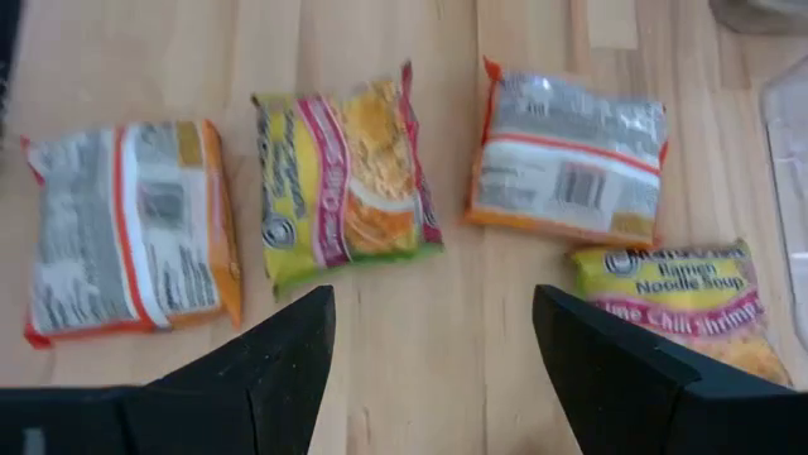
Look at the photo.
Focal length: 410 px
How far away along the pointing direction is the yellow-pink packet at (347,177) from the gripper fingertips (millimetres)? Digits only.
144
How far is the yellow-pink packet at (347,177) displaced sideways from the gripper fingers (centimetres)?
4.3 left
